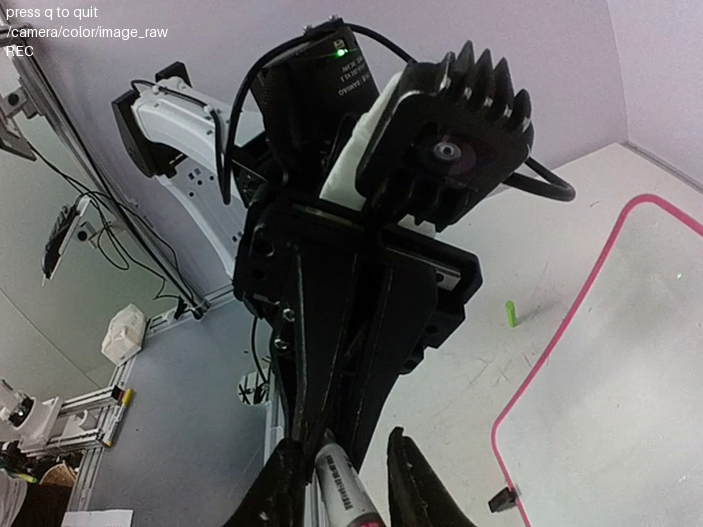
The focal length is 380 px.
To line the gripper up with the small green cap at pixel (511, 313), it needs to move 212 mm right.
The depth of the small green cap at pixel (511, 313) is 444 mm.
